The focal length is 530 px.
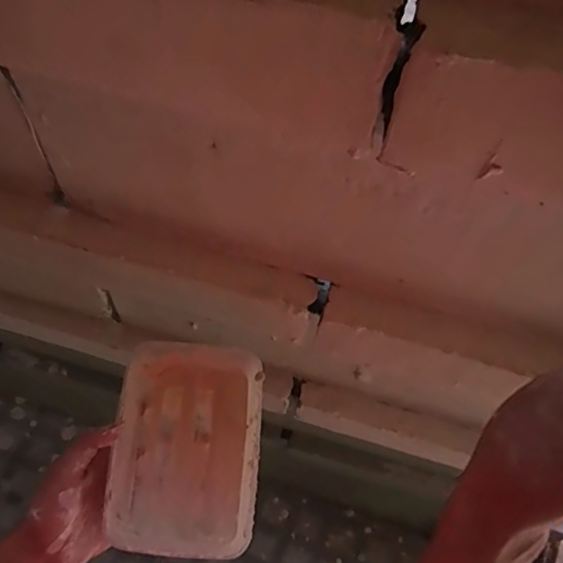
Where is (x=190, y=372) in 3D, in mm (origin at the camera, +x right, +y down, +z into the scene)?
(-83, 84, 470)

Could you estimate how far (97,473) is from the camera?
39.2 cm

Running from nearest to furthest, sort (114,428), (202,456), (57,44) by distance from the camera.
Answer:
(57,44) < (114,428) < (202,456)

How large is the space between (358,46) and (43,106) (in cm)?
26.8

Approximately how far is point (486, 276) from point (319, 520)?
117.4 cm

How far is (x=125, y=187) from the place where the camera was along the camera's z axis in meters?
0.490

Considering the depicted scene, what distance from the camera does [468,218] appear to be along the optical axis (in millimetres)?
401

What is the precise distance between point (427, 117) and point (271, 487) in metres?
1.361

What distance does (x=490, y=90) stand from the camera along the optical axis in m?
0.278

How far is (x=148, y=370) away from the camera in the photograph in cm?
45.1

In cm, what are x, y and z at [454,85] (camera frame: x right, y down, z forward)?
(8.2, -9.2, 28.1)

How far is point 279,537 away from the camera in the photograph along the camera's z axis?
140.9cm

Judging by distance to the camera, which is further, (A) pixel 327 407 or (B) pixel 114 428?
(A) pixel 327 407

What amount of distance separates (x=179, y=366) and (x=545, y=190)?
12.13 inches

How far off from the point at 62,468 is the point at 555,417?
32.4cm

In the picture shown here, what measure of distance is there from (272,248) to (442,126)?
23.3 centimetres

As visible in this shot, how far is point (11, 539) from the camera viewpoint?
0.355m

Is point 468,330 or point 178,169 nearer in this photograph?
point 178,169

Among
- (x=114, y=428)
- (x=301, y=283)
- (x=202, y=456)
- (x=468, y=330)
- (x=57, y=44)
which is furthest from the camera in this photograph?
(x=301, y=283)

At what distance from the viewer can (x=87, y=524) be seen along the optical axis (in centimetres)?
38.9

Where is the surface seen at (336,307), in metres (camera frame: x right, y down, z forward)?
(0.054, 0.029, 0.544)

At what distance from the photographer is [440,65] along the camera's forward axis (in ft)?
0.903

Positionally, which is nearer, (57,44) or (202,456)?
(57,44)
